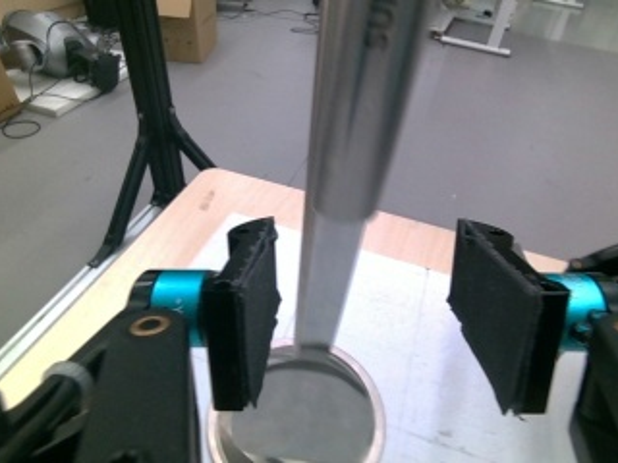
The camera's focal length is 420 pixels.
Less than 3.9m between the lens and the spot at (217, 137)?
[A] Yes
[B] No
A
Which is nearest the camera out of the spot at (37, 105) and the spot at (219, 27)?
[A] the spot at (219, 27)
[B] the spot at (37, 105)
B
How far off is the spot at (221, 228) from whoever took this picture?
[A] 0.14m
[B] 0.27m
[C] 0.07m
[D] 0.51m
D
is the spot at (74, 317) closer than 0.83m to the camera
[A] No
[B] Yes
B
